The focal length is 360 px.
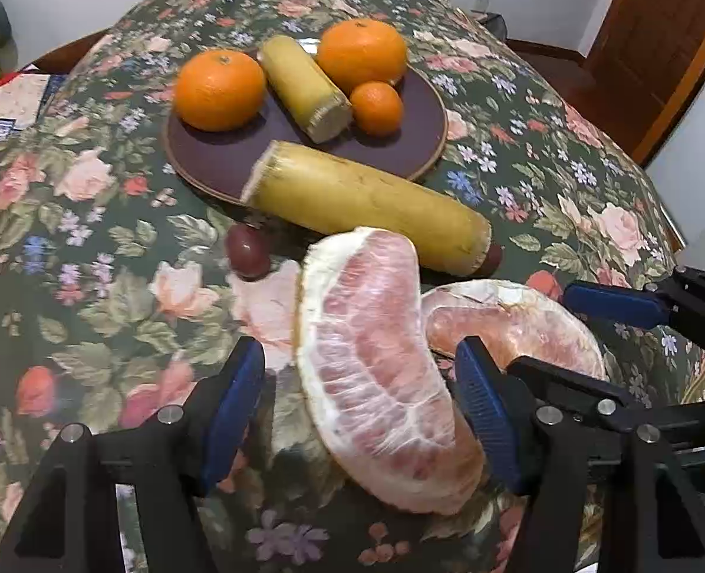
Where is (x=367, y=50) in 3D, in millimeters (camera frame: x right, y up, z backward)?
(9, 157, -206)

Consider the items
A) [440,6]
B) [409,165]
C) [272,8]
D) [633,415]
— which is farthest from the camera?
[440,6]

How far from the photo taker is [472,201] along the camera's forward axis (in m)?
0.20

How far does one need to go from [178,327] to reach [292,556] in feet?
0.36

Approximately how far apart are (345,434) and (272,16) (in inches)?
17.42

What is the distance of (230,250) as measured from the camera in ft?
0.55

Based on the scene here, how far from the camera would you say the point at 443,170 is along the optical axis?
214 mm

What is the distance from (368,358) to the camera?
12.4 centimetres

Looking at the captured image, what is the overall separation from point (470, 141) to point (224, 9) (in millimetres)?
370

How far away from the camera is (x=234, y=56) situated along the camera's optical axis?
19.3cm

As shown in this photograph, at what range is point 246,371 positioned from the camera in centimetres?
10.4

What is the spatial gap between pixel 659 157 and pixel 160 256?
1.48 m

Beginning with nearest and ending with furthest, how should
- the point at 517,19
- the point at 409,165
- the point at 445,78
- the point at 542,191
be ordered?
the point at 409,165 < the point at 542,191 < the point at 445,78 < the point at 517,19

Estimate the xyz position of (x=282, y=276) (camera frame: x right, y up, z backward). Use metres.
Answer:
(-0.034, 0.005, -0.173)

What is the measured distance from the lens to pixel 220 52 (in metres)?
0.19

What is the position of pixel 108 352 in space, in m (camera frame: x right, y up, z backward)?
(-0.113, -0.033, -0.140)

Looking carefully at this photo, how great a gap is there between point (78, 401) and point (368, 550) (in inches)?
5.34

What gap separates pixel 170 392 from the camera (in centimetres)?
13.5

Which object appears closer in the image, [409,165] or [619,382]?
[619,382]

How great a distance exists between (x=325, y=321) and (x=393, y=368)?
0.095 ft

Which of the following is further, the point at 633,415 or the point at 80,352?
the point at 80,352

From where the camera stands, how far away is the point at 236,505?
0.12 meters

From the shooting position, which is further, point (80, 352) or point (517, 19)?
point (517, 19)
